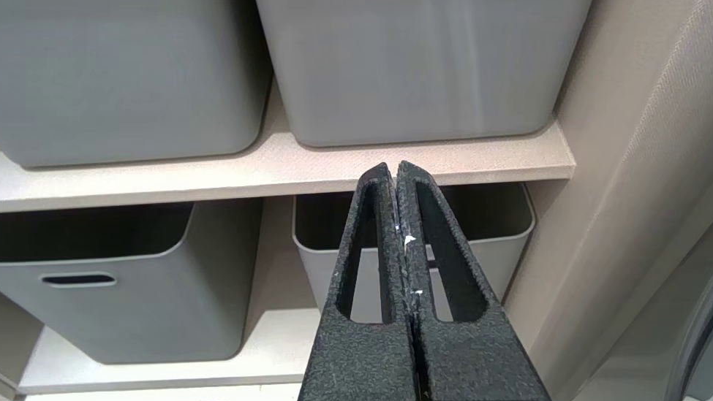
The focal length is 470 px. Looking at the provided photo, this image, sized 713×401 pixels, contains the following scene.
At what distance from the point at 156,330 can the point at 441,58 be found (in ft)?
1.670

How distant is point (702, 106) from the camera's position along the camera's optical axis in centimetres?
28.1

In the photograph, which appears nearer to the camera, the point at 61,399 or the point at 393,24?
the point at 393,24

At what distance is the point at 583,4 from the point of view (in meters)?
0.314

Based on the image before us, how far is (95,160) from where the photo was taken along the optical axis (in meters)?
0.411

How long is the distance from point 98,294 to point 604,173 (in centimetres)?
53.2

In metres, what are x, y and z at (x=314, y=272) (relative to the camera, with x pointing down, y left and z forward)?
(0.080, 0.048, 0.526)

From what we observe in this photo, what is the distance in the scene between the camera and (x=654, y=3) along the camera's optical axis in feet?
0.918

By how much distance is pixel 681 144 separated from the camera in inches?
11.91

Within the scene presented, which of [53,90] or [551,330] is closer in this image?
[53,90]

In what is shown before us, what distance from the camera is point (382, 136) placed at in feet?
1.324

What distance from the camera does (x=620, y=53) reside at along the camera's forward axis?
0.318 meters

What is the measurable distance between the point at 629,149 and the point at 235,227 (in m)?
0.511

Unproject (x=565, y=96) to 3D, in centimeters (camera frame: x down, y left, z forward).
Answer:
(-8.9, -17.6, 39.8)

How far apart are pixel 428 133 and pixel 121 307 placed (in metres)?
0.425

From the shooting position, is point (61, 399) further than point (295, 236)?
Yes

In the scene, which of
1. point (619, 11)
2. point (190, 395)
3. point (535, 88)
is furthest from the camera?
point (190, 395)

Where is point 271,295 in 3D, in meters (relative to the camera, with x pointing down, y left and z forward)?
(0.154, 0.140, 0.772)

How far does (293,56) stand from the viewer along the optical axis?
33.8 centimetres

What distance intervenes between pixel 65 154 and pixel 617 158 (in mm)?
445

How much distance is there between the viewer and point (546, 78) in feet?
1.188

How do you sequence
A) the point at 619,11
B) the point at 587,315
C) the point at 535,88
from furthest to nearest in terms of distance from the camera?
1. the point at 587,315
2. the point at 535,88
3. the point at 619,11

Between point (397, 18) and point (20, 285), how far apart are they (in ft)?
1.636
